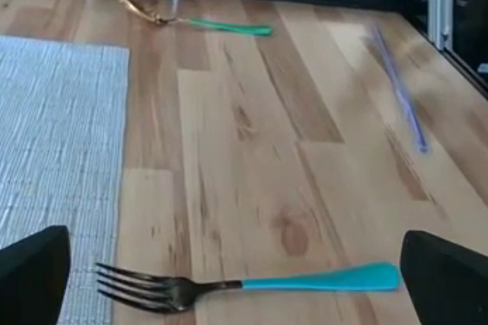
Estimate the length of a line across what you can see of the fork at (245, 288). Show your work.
True size ≈ 16.8 cm
Edges: (99, 288), (395, 288)
Apparent size = 395 - 99 = 296 px
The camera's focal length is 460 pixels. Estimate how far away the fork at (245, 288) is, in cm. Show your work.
Depth = focal length × true size / apparent size = 460 × 16.8 / 296 = 26.1 cm
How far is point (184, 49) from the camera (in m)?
0.460
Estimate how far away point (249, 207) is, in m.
0.301
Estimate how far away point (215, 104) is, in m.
0.389
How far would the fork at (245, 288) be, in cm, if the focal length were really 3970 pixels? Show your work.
Depth = focal length × true size / apparent size = 3970 × 16.8 / 296 = 225.3 cm
